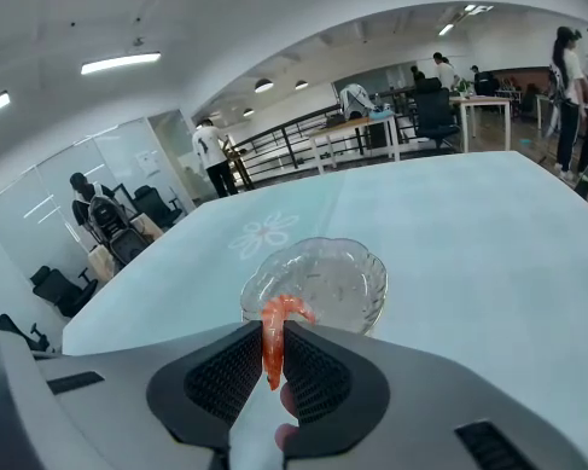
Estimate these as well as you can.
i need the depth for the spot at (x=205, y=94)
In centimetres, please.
About 282.2 cm.
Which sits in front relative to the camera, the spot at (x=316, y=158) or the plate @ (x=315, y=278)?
Pretty sure it's the plate @ (x=315, y=278).
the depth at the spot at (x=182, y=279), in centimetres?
About 32.5 cm from the camera.
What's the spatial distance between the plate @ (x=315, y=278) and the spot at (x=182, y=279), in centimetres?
About 27.5 cm.
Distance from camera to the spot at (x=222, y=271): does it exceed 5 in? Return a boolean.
true
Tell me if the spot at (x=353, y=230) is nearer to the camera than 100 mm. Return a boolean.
false
